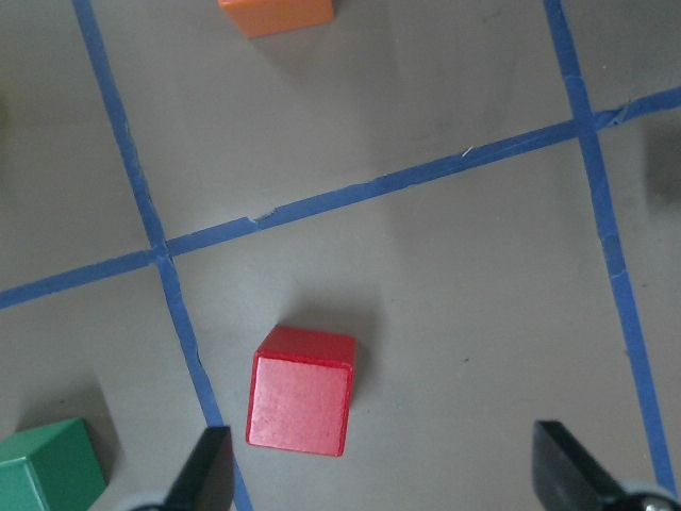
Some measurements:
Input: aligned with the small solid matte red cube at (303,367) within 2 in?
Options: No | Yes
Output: Yes
